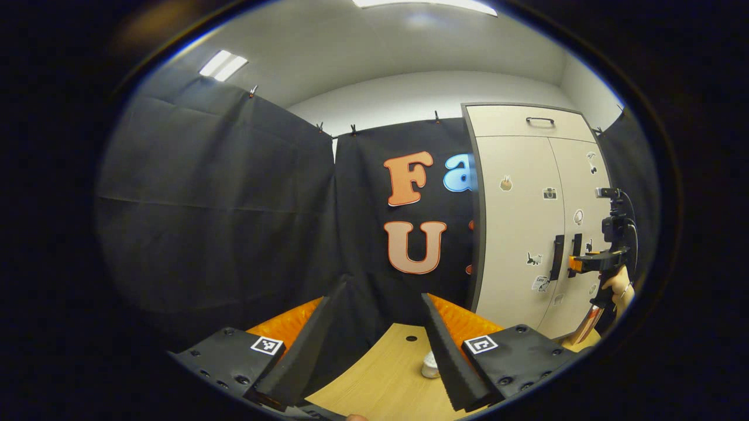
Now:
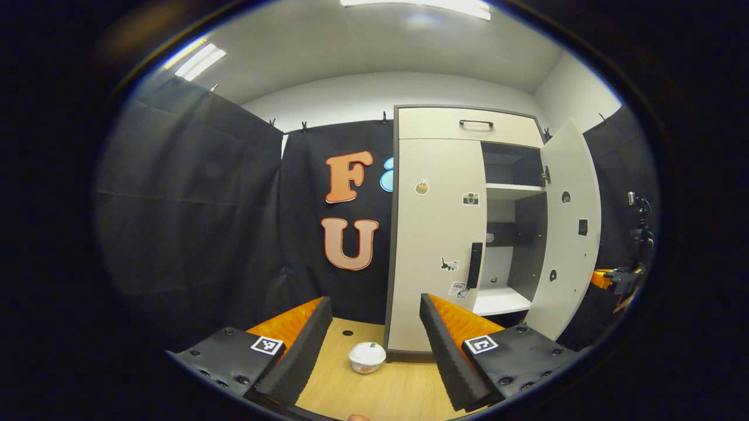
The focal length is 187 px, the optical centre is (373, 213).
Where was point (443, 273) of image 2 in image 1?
[528, 268]
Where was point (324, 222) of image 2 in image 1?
[387, 226]
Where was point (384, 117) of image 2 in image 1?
[436, 116]
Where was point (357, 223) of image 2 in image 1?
[423, 225]
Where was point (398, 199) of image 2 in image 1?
[484, 196]
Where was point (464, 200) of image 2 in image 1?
[544, 195]
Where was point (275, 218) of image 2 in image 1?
[334, 224]
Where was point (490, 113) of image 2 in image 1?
[547, 110]
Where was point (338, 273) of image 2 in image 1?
[402, 278]
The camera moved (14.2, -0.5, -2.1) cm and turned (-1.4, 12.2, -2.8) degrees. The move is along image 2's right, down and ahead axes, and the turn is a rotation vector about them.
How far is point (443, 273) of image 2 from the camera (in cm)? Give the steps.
Same point in image 1: (528, 268)
Lens distortion: too large to triangulate
Estimated depth: about 47.8 cm
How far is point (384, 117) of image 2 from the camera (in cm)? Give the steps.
Same point in image 1: (436, 116)
Lens distortion: too large to triangulate
Estimated depth: about 106.3 cm
